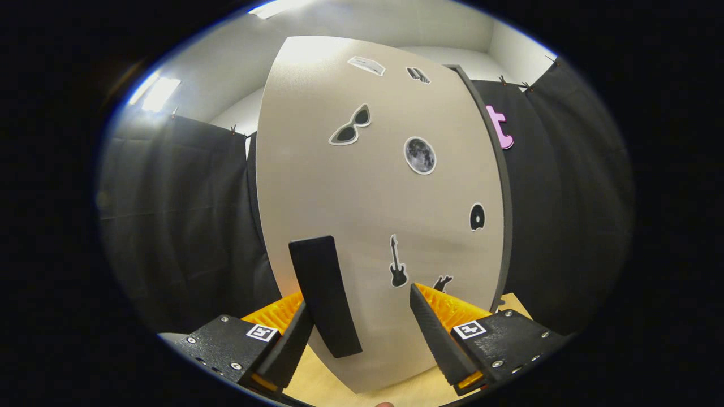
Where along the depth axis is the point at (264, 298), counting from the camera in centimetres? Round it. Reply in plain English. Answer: Around 87 centimetres.
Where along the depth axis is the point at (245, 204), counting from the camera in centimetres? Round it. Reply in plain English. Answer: Around 90 centimetres.
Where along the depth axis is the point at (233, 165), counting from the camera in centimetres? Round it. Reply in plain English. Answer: Around 85 centimetres.
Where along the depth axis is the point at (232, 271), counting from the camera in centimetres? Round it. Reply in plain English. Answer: Around 77 centimetres.
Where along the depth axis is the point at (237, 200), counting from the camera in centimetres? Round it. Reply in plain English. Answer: Around 86 centimetres.
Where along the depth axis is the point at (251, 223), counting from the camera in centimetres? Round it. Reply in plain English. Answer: Around 91 centimetres.
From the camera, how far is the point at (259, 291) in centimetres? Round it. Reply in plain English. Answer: That's 86 centimetres.
